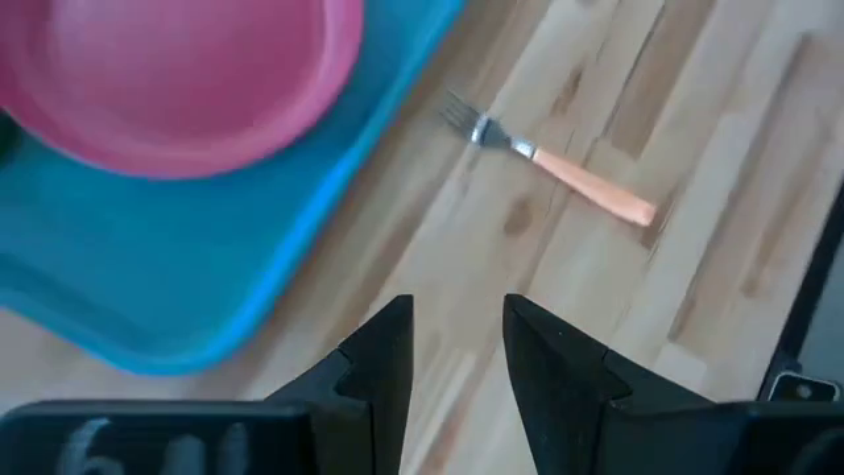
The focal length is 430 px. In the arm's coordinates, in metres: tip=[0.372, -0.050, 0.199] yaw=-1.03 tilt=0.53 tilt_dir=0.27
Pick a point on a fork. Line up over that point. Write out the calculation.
Fork: pixel (479, 127)
Going straight down, the gripper lands at: (395, 310)
Error right in the picture ≈ 0.066 m
Error up in the picture ≈ 0.146 m
Picture right, in the arm's axes = (cos(yaw), sin(yaw)) = (cos(-1.03), sin(-1.03)) = (0.515, -0.857)
Picture up, in the arm's axes = (-sin(yaw), cos(yaw)) = (0.857, 0.515)
Move = error right × picture right + error up × picture up = 0.066 × (0.515, -0.857) + 0.146 × (0.857, 0.515) = (0.159, 0.019) m
Goal = tip + move = (0.372, -0.050) + (0.159, 0.019) = (0.531, -0.031) m
Length of the move = √(0.159² + 0.019²) = 0.160 m
Already lined up (within 0.02 m)? 0.160 ≥ 0.02, so no
